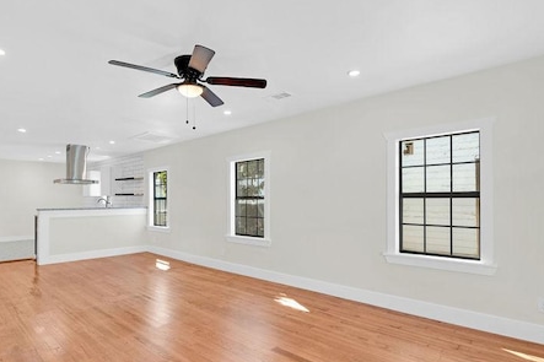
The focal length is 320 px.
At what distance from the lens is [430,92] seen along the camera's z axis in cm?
371

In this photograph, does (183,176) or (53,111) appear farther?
(183,176)

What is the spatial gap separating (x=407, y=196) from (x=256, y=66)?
7.50 feet

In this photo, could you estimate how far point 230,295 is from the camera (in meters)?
4.28

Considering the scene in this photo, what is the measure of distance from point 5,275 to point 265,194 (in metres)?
4.69

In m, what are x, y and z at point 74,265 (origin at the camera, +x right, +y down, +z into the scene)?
(-3.92, 1.68, 6.02)

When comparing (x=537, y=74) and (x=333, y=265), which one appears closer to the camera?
(x=537, y=74)

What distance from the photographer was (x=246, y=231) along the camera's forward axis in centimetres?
574

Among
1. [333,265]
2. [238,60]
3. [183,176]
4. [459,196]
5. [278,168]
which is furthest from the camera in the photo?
[183,176]

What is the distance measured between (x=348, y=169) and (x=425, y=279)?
1.57 m

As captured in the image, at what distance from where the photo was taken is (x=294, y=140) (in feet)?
16.2

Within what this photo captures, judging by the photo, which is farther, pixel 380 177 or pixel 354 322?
pixel 380 177

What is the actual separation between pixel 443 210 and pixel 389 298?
46.7 inches

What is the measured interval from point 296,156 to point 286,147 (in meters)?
0.25

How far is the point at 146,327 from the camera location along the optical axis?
313cm

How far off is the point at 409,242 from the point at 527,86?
188 cm

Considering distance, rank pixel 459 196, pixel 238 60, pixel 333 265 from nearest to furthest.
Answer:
pixel 238 60 < pixel 459 196 < pixel 333 265

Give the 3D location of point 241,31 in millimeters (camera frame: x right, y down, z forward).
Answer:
(-242, -1124, 2516)

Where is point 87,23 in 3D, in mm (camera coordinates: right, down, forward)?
(-1342, -1132, 2338)

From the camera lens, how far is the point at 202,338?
290 cm

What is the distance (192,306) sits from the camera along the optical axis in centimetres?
380

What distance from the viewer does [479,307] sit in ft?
10.7

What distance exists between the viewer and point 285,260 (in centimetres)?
491
